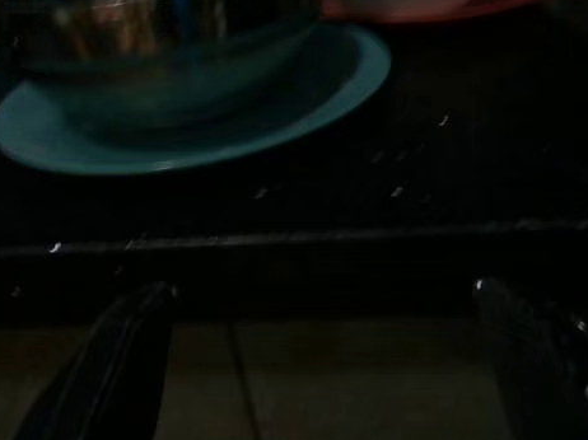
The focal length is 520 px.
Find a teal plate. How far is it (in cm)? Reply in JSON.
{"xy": [344, 64], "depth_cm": 28.9}
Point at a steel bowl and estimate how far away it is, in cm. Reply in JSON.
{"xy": [134, 23], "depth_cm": 20.3}
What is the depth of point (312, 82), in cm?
28.3
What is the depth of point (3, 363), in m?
0.278
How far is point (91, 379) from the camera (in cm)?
7.4
